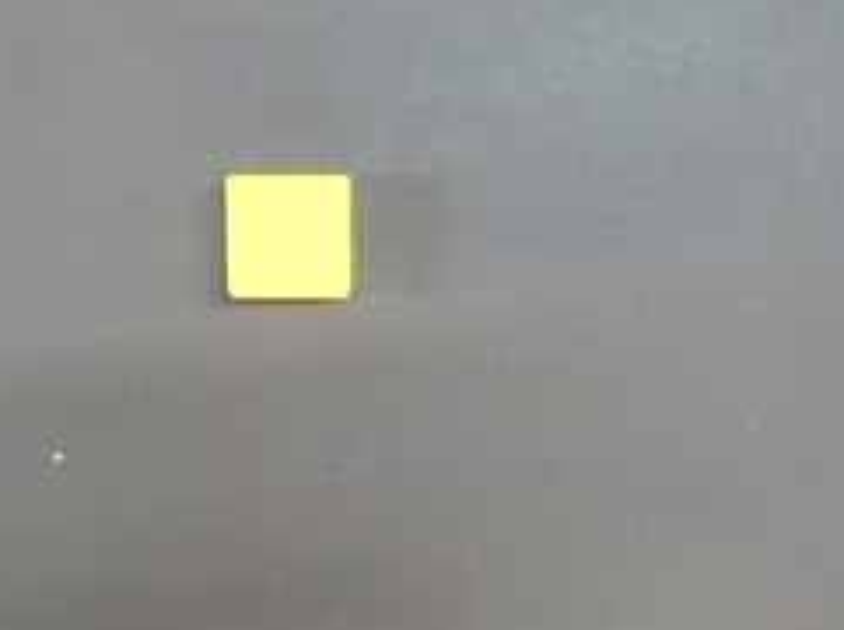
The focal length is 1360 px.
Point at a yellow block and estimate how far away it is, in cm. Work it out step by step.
Pixel: (285, 222)
Edge pixels: (225, 238), (355, 238)
Apparent span = 355 − 225 = 130 px
Real span ≈ 5.1 cm
Distance = focal length × real span / apparent span = 1360 × 5.1 / 130 = 53.4 cm
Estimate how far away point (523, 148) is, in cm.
58.0
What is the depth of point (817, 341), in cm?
59.8
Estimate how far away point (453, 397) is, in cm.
60.4
